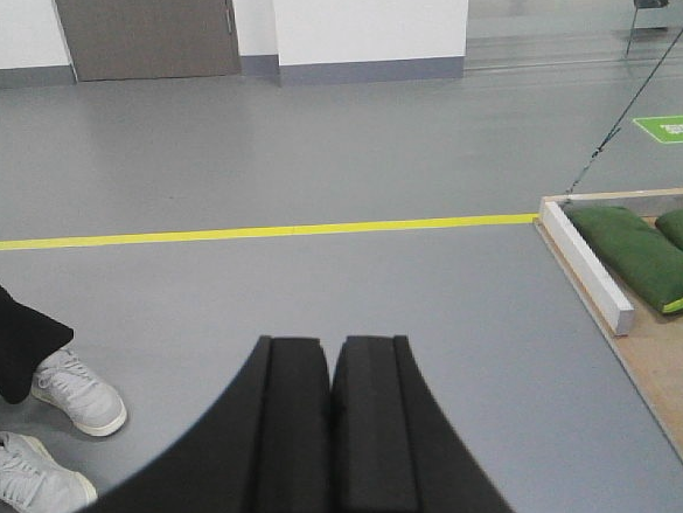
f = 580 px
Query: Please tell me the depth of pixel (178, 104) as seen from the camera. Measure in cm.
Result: ~281.4 cm
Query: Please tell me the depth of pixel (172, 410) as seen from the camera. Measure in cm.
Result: ~123.9 cm
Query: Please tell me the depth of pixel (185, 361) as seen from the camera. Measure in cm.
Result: ~135.7 cm
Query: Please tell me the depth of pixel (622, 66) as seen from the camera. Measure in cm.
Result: ~292.8 cm
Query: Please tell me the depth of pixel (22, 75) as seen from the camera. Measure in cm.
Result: ~312.4 cm
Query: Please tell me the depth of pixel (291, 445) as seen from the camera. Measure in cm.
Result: ~9.6 cm
